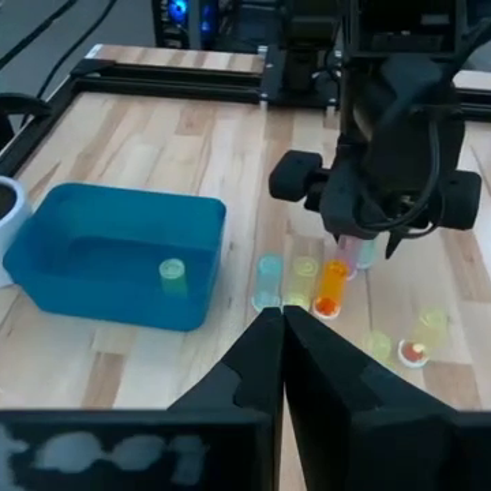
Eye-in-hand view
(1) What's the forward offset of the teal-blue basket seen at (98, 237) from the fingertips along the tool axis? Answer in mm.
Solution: To be level with the teal-blue basket, the gripper must still advance 369 mm.
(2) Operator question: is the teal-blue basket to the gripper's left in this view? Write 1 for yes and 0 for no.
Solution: 1
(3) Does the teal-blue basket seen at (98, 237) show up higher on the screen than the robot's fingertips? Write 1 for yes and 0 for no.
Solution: 1.
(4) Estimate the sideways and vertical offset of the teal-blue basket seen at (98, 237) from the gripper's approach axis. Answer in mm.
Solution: The sideways and vertical offset from the gripper's axis to the teal-blue basket seen at (98, 237) is 175 mm left and 100 mm down.
